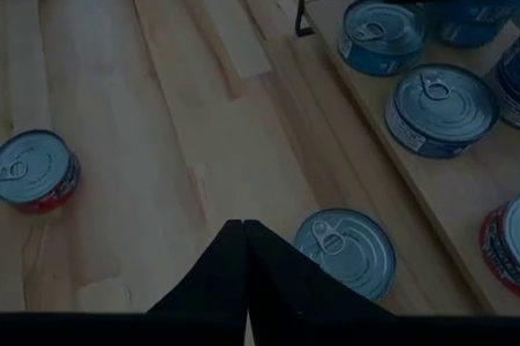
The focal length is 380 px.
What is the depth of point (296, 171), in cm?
38.9
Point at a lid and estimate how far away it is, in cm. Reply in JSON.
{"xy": [340, 240], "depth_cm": 32.3}
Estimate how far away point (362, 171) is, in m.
0.384
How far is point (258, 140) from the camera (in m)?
0.410
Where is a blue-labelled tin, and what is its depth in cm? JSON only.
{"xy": [384, 28], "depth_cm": 37.4}
